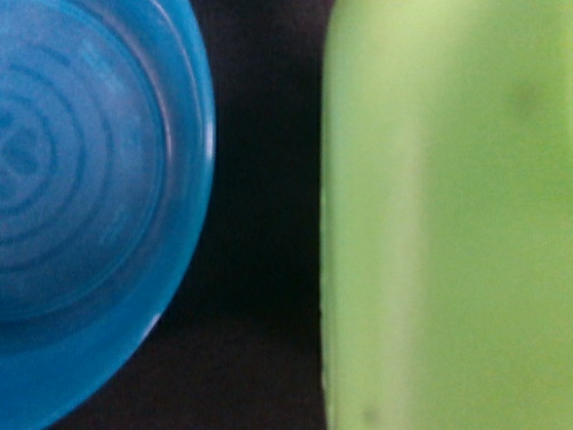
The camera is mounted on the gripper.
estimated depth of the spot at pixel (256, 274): 15.4 centimeters
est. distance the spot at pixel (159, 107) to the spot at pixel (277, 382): 7.3 centimeters
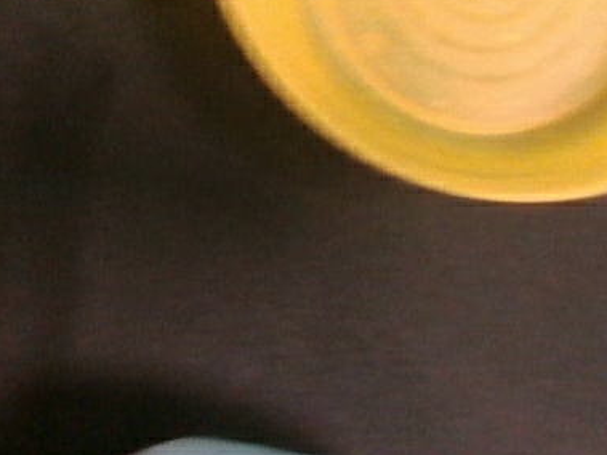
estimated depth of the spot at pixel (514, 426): 22.9 centimeters
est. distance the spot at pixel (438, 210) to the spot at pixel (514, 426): 5.4 centimeters
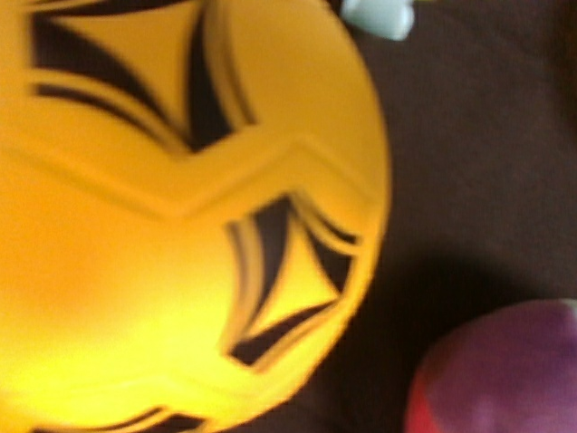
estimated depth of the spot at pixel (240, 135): 11.8 centimeters
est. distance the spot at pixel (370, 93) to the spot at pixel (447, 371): 9.7 centimeters
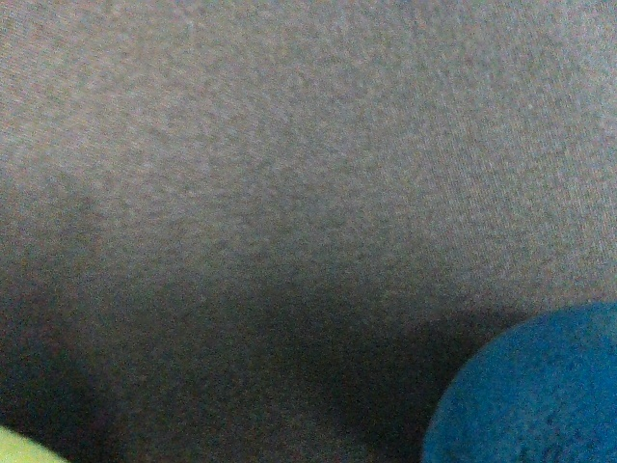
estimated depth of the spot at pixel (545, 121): 11.8 centimeters
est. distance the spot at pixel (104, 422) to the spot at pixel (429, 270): 7.3 centimeters
